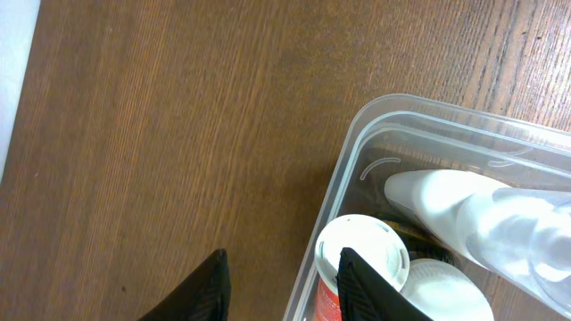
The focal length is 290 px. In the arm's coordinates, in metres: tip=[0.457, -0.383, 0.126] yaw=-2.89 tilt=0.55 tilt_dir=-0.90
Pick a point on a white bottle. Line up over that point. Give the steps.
White bottle: at (426, 193)
Going straight down, the gripper lands at: (303, 240)
Gap right in the image ≈ 0.050 m
Gap up in the image ≈ 0.023 m
Image right, in the arm's axes = (cos(yaw), sin(yaw)) = (cos(-2.89), sin(-2.89)) = (-0.969, -0.249)
Image up, in the arm's axes = (-sin(yaw), cos(yaw)) = (0.249, -0.969)
Move = gap right × image right + gap up × image up = 0.050 × (-0.969, -0.249) + 0.023 × (0.249, -0.969) = (-0.043, -0.035) m
Target = tip + move = (0.457, -0.383) + (-0.043, -0.035) = (0.414, -0.418) m
Length of the move = √((-0.043)² + (-0.035)²) = 0.055 m
Lined up already (within 0.02 m)? 0.055 ≥ 0.02, so no
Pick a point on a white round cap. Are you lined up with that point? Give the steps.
White round cap: at (355, 231)
Going straight down, the gripper lands at: (303, 240)
Gap right in the image ≈ 0.023 m
Gap up in the image ≈ 0.008 m
Image right, in the arm's axes = (cos(yaw), sin(yaw)) = (cos(-2.89), sin(-2.89)) = (-0.969, -0.249)
Image up, in the arm's axes = (-sin(yaw), cos(yaw)) = (0.249, -0.969)
Move = gap right × image right + gap up × image up = 0.023 × (-0.969, -0.249) + 0.008 × (0.249, -0.969) = (-0.020, -0.013) m
Target = tip + move = (0.457, -0.383) + (-0.020, -0.013) = (0.437, -0.396) m
Length of the move = √((-0.020)² + (-0.013)²) = 0.024 m
Lined up (within 0.02 m)? 0.024 ≥ 0.02, so no
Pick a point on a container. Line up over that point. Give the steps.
Container: at (423, 145)
Going straight down, the gripper lands at: (303, 240)
Gap right in the image ≈ 0.069 m
Gap up in the image ≈ 0.051 m
Image right, in the arm's axes = (cos(yaw), sin(yaw)) = (cos(-2.89), sin(-2.89)) = (-0.969, -0.249)
Image up, in the arm's axes = (-sin(yaw), cos(yaw)) = (0.249, -0.969)
Move = gap right × image right + gap up × image up = 0.069 × (-0.969, -0.249) + 0.051 × (0.249, -0.969) = (-0.054, -0.067) m
Target = tip + move = (0.457, -0.383) + (-0.054, -0.067) = (0.403, -0.450) m
Length of the move = √((-0.054)² + (-0.067)²) = 0.086 m
Lined up already (within 0.02 m)? 0.086 ≥ 0.02, so no
